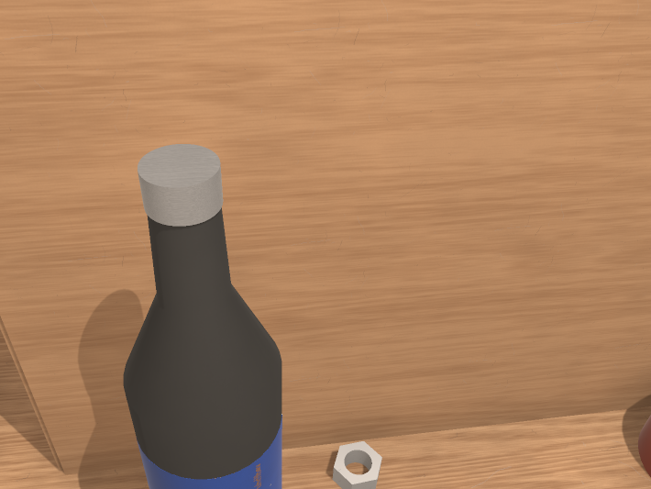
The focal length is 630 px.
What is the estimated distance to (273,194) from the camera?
12.96 inches

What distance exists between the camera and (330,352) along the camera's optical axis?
0.42m

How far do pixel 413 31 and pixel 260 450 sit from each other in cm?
21.0

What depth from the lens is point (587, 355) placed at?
0.47 meters

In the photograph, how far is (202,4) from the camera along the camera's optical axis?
263 mm

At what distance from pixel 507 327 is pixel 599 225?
0.303 feet

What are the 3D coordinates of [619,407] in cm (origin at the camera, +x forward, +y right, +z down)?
(52.2, 24.3, 13.5)

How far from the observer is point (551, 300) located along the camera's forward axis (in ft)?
1.38

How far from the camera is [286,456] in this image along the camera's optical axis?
0.47 m

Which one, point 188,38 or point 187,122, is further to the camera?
point 187,122

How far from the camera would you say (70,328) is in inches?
14.36

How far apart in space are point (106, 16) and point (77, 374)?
0.751 ft

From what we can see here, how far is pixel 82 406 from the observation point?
410 mm

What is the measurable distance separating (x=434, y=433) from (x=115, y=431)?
24.2cm

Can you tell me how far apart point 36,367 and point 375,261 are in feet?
0.71

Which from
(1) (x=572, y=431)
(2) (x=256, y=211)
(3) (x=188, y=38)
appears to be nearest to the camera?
(3) (x=188, y=38)

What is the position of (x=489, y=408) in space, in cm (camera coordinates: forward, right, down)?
(49.1, 12.8, 12.8)

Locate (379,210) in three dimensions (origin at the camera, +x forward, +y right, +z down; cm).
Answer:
(34.8, 3.0, -1.9)

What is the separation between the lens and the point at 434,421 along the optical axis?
490 millimetres

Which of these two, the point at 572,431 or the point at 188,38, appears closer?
the point at 188,38

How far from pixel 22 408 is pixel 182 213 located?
361 millimetres

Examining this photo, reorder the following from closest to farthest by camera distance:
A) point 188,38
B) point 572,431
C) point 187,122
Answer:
point 188,38, point 187,122, point 572,431
